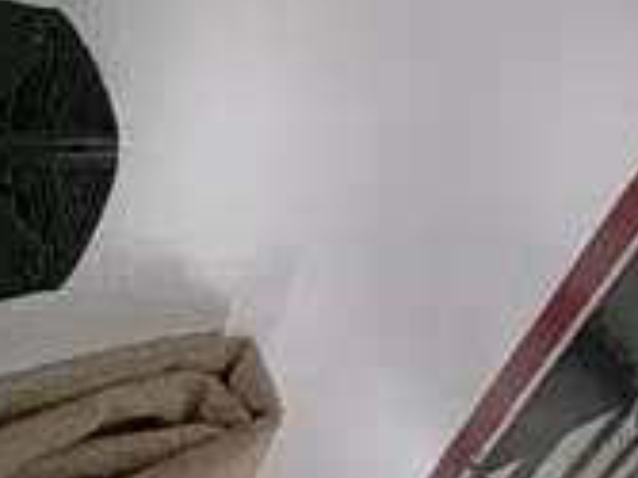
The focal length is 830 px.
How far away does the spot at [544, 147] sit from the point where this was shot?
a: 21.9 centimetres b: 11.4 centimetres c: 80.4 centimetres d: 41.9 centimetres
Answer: d
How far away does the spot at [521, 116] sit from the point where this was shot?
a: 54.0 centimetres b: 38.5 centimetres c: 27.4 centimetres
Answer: b
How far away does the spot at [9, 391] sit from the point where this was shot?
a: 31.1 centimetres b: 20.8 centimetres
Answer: a
